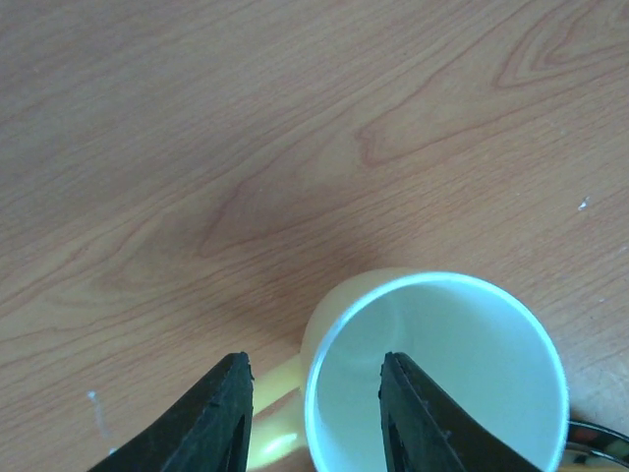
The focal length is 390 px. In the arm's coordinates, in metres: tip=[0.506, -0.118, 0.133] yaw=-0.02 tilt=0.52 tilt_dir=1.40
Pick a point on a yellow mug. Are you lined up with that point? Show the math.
Yellow mug: at (489, 333)
Where the gripper would land: (313, 365)
Error right in the picture: about 0.066 m
Error up in the picture: about 0.002 m
Picture right, in the arm's axes = (cos(yaw), sin(yaw)) = (cos(-0.02), sin(-0.02)) = (1.000, -0.020)
Picture up, in the arm's axes = (-sin(yaw), cos(yaw)) = (0.020, 1.000)
Move = error right * picture right + error up * picture up = 0.066 * (1.000, -0.020) + 0.002 * (0.020, 1.000) = (0.066, 0.001) m
Goal = tip + move = (0.506, -0.118) + (0.066, 0.001) = (0.572, -0.117) m
Distance to move = sqrt(0.066^2 + 0.001^2) = 0.066 m
Lined up (within 0.02 m)? 0.066 >= 0.02, so no
